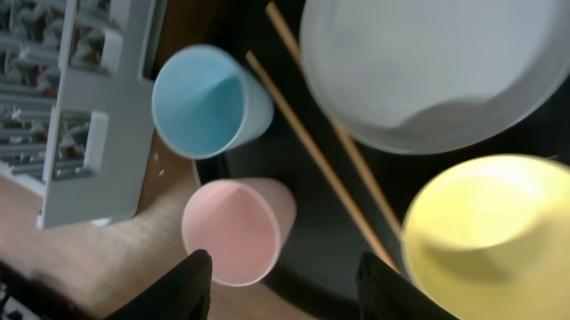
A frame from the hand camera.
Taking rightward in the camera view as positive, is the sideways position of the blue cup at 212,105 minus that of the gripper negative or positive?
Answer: negative
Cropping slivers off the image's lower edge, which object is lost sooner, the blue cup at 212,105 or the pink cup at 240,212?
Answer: the pink cup
